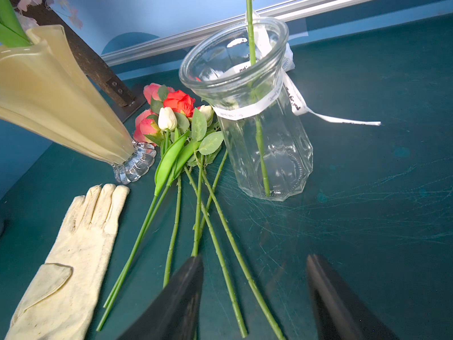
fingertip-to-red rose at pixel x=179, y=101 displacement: 15 centimeters left / 2 centimeters up / 35 centimeters forward
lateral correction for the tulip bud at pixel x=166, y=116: left
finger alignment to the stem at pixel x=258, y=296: 1 centimeter right / 13 centimeters down
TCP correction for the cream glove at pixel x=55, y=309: 28 centimeters left / 21 centimeters down
